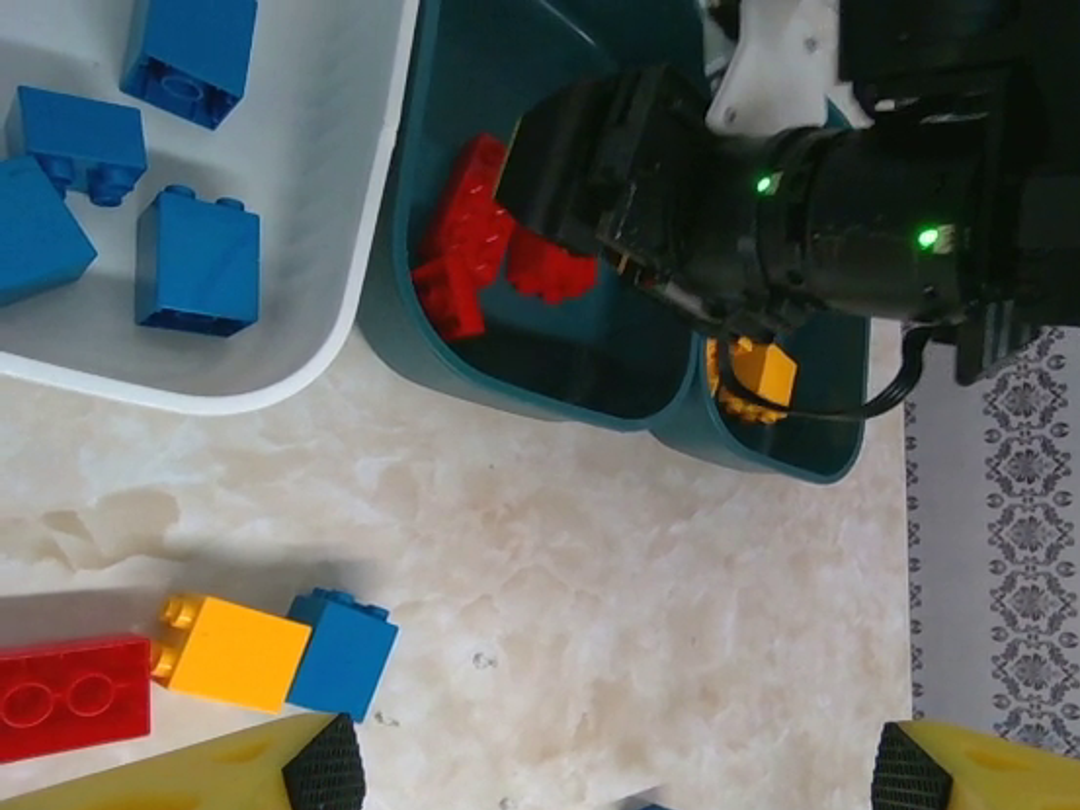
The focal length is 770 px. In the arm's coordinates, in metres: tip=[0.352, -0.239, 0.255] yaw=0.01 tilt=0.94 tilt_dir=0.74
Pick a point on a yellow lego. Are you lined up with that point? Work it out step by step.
Yellow lego: pixel (227, 652)
Going straight down, the gripper lands at: (133, 634)
Gap right in the picture ≈ 0.026 m
Gap up in the picture ≈ -0.006 m
Picture right, in the arm's axes = (cos(yaw), sin(yaw)) = (cos(0.01), sin(0.01)) = (1.000, 0.010)
Picture up, in the arm's axes = (-sin(yaw), cos(yaw)) = (-0.010, 1.000)
Move = gap right × picture right + gap up × picture up = 0.026 × (1.000, 0.010) + (-0.006) × (-0.010, 1.000) = (0.026, -0.006) m
Goal = tip + move = (0.352, -0.239) + (0.026, -0.006) = (0.378, -0.245) m
Length of the move = √(0.026² + (-0.006)²) = 0.027 m
Lined up (within 0.02 m)? 0.027 ≥ 0.02, so no
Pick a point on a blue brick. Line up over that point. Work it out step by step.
Blue brick: pixel (354, 635)
Going straight down, the gripper lands at: (133, 634)
Gap right in the picture ≈ 0.071 m
Gap up in the picture ≈ -0.003 m
Picture right, in the arm's axes = (cos(yaw), sin(yaw)) = (cos(0.01), sin(0.01)) = (1.000, 0.010)
Picture up, in the arm's axes = (-sin(yaw), cos(yaw)) = (-0.010, 1.000)
Move = gap right × picture right + gap up × picture up = 0.071 × (1.000, 0.010) + (-0.003) × (-0.010, 1.000) = (0.071, -0.002) m
Goal = tip + move = (0.352, -0.239) + (0.071, -0.002) = (0.423, -0.241) m
Length of the move = √(0.071² + (-0.002)²) = 0.071 m
Lined up already (within 0.02 m)? 0.071 ≥ 0.02, so no
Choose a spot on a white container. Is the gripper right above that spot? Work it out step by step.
White container: pixel (301, 151)
Going straight down, the gripper lands at: (133, 634)
Gap right in the picture ≈ 0.047 m
Gap up in the picture ≈ 0.186 m
Picture right, in the arm's axes = (cos(yaw), sin(yaw)) = (cos(0.01), sin(0.01)) = (1.000, 0.010)
Picture up, in the arm's axes = (-sin(yaw), cos(yaw)) = (-0.010, 1.000)
Move = gap right × picture right + gap up × picture up = 0.047 × (1.000, 0.010) + 0.186 × (-0.010, 1.000) = (0.045, 0.186) m
Goal = tip + move = (0.352, -0.239) + (0.045, 0.186) = (0.397, -0.053) m
Length of the move = √(0.045² + 0.186²) = 0.191 m
Lined up (within 0.02 m)? 0.191 ≥ 0.02, so no
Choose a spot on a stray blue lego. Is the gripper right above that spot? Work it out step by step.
Stray blue lego: pixel (84, 141)
Going straight down, the gripper lands at: (133, 634)
Gap right in the picture ≈ -0.027 m
Gap up in the picture ≈ 0.152 m
Picture right, in the arm's axes = (cos(yaw), sin(yaw)) = (cos(0.01), sin(0.01)) = (1.000, 0.010)
Picture up, in the arm's axes = (-sin(yaw), cos(yaw)) = (-0.010, 1.000)
Move = gap right × picture right + gap up × picture up = -0.027 × (1.000, 0.010) + 0.152 × (-0.010, 1.000) = (-0.029, 0.152) m
Goal = tip + move = (0.352, -0.239) + (-0.029, 0.152) = (0.323, -0.087) m
Length of the move = √((-0.029)² + 0.152²) = 0.155 m
Lined up (within 0.02 m)? 0.155 ≥ 0.02, so no
